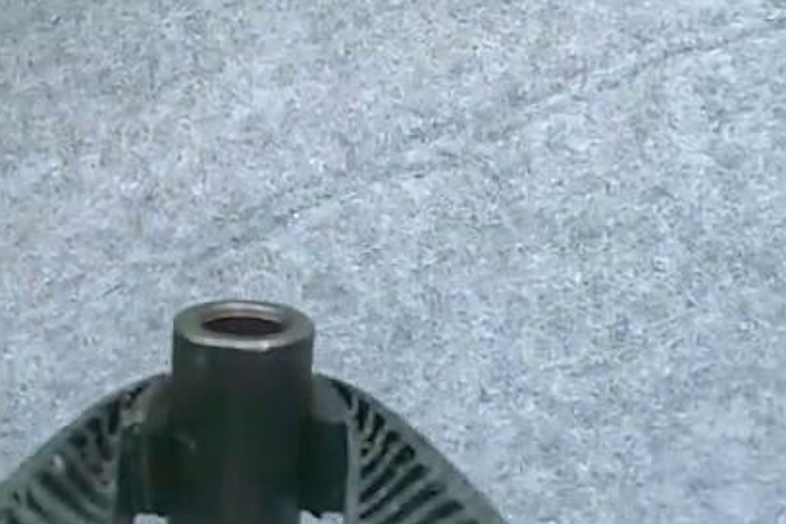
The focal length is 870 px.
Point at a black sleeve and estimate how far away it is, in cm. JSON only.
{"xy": [235, 499], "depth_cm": 11.3}
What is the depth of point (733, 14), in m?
0.219
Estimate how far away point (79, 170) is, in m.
0.221
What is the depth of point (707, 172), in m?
0.202
